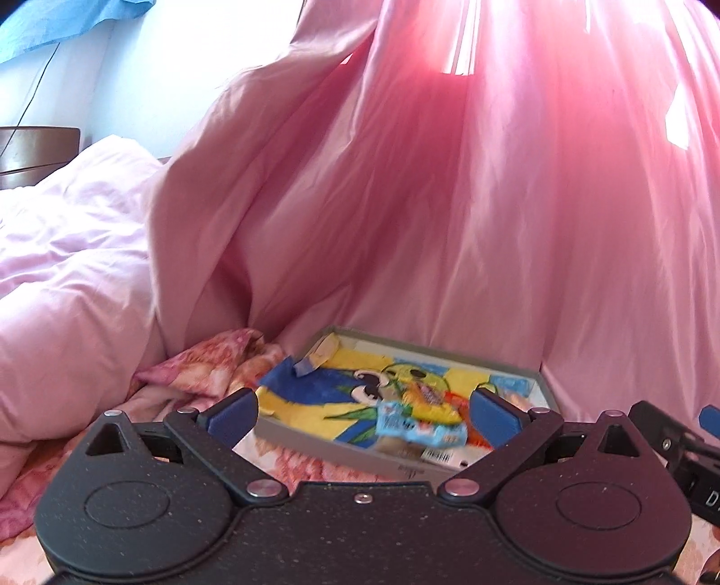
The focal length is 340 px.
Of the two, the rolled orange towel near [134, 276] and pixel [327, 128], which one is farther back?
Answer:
I can't see the rolled orange towel here.
Find the light blue packet. Give the pixel, then the depth in millimetres.
Answer:
[419, 427], 299 millimeters
Do you think pixel [125, 70] or the shallow grey box near [315, 443] is closer to the camera?
Answer:
The shallow grey box near [315, 443] is closer.
Depth check: which is nearer the camera, pixel [92, 379] or pixel [285, 331]?
Answer:
It looks like pixel [92, 379] is nearer.
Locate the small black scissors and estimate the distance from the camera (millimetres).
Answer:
The camera can't see the small black scissors from here.
